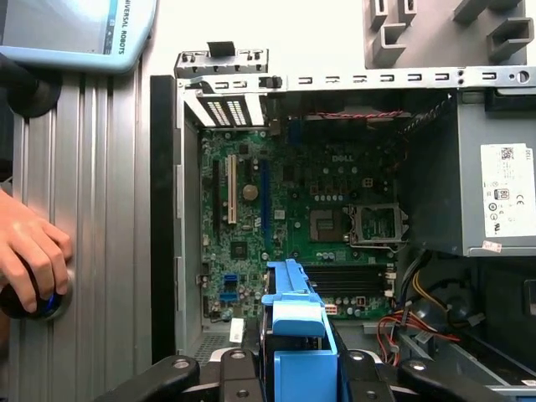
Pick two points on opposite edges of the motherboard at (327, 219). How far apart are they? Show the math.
Real size: about 24.7 cm
Edge pixels: (203, 221), (404, 218)
Size in the image = sqrt((404 - 203)^2 + (221 - 218)^2) = 201 px
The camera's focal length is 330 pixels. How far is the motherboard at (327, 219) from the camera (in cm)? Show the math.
Depth = focal length * real size / size in the image = 330 * 24.7 / 201 = 40.6 cm
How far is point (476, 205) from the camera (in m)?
0.27
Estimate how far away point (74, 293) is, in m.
0.45
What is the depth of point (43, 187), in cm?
45.3
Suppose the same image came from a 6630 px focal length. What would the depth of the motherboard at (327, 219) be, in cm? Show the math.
Depth = focal length * real size / size in the image = 6630 * 24.7 / 201 = 814.7 cm
